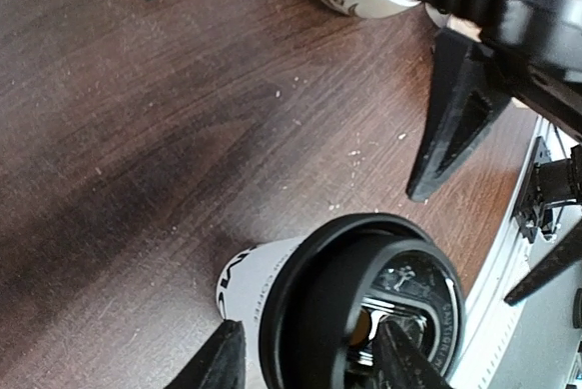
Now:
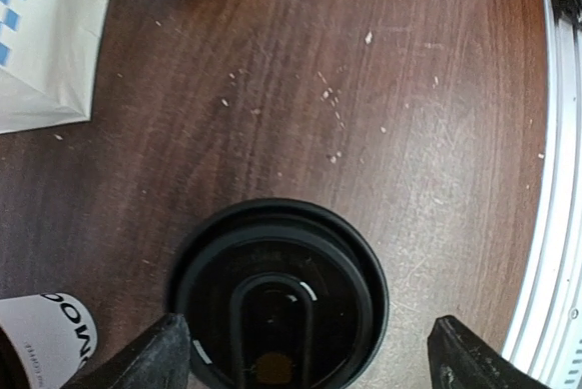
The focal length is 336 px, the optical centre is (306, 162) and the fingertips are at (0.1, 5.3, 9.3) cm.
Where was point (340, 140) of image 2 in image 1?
[344, 196]
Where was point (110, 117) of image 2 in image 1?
[170, 14]
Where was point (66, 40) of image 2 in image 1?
out of view
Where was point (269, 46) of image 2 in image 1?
[335, 83]
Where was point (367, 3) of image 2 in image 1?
[413, 112]
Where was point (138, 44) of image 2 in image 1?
out of view
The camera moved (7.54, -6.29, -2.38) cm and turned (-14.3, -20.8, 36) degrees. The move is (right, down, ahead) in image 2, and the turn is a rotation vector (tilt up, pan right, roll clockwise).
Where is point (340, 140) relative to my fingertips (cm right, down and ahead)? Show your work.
In image 1: (344, 196)
Lens distortion: small
Without the rotation = (344, 196) rotated by (14.3, 20.8, -36) degrees = (460, 41)
Parallax in x = 460 - 340 = 120 px
Pixels from centre = 460 - 306 = 154 px
Depth = (focal length * move right - pixels from centre * move ahead) / parallax = (336 * 7.54 - 154 * (-2.38)) / 120 = (2533.44 - (-366.52)) / 120 = 2899.96 / 120 = 24.2 cm
Right of the camera = (x - centre x) * depth / focal length = (340 - 306) * 24.2 / 336 = 2.4 cm
Down from the camera = (y - centre y) * depth / focal length = (140 - 162) * 24.2 / 336 = -1.6 cm
From the fingertips = (right, down, depth) - fingertips = (2.4, -1.6, 24.2) - (0.1, 5.3, 9.3) = (2.3, -6.9, 14.9) cm
Between the fingers? no
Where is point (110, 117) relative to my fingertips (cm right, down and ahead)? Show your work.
In image 1: (170, 14)
Lens distortion: large, but it mostly cancels out here
Without the rotation = (170, 14) rotated by (14.3, 20.8, -36) degrees = (201, 8)
Parallax in y = 8 - 117 = -109 px
Pixels from centre = 8 - 162 = -154 px
Depth = (focal length * move down - pixels from centre * move ahead) / parallax = (336 * (-6.29) - (-154) * (-2.38)) / (-109) = (-2113.44 - 366.52) / (-109) = -2479.96 / (-109) = 22.8 cm
Right of the camera ~ -15.1 cm
Down from the camera ~ -3.5 cm
From the fingertips = (right, down, depth) - fingertips = (-15.1, -3.5, 22.8) - (0.1, 5.3, 9.3) = (-15.2, -8.8, 13.5) cm
Between the fingers? no
